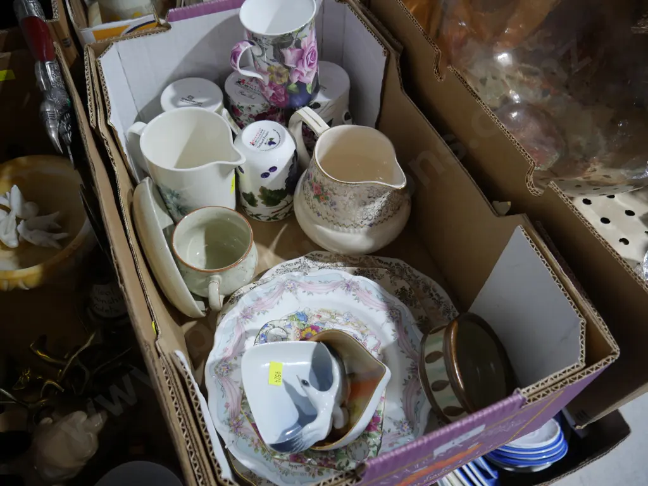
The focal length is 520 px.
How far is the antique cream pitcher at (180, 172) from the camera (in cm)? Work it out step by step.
Opposite edges: (172, 109), (208, 206)
Physical size ≈ 12.4 cm
Size in the image = sqrt((208 - 172)^2 + (206 - 109)^2) = 103 px
Depth = focal length * physical size / size in the image = 520 * 12.4 / 103 = 62.6 cm
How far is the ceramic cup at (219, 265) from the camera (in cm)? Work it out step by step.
Opposite edges: (215, 206), (215, 311)
Physical size ≈ 12.9 cm
Size in the image = 311 - 206 = 105 px
Depth = focal length * physical size / size in the image = 520 * 12.9 / 105 = 63.9 cm
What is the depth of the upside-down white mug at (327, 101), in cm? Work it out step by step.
Opposite edges: (334, 62), (310, 152)
Physical size ≈ 12.3 cm
Size in the image = sqrt((334 - 310)^2 + (152 - 62)^2) = 93 px
Depth = focal length * physical size / size in the image = 520 * 12.3 / 93 = 68.8 cm
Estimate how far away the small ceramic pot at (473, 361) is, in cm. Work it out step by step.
Opposite edges: (443, 326), (481, 409)
Physical size ≈ 8.9 cm
Size in the image = sqrt((481 - 443)^2 + (409 - 326)^2) = 91 px
Depth = focal length * physical size / size in the image = 520 * 8.9 / 91 = 50.9 cm
